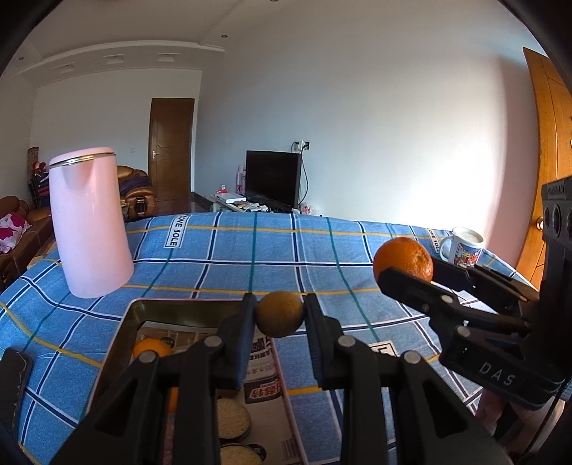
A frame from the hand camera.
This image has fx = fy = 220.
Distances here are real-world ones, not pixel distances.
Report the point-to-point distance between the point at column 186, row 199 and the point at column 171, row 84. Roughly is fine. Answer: 241 cm
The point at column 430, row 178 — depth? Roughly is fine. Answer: 98 cm
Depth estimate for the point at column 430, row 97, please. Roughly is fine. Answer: 81 cm
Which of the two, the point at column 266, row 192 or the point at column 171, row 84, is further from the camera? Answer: the point at column 171, row 84
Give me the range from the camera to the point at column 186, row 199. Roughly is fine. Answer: 401 cm
